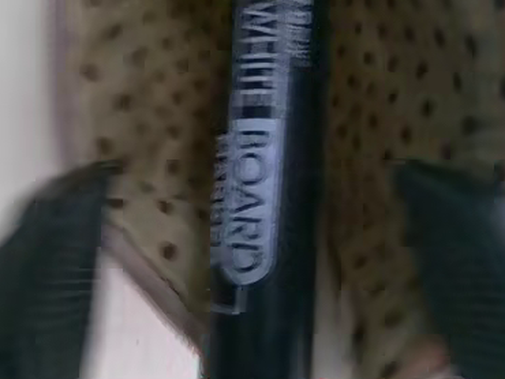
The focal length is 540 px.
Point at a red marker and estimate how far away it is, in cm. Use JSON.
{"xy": [265, 150], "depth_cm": 11.3}
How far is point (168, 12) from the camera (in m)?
0.14
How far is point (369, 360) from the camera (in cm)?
11.5
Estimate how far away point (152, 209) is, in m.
0.13
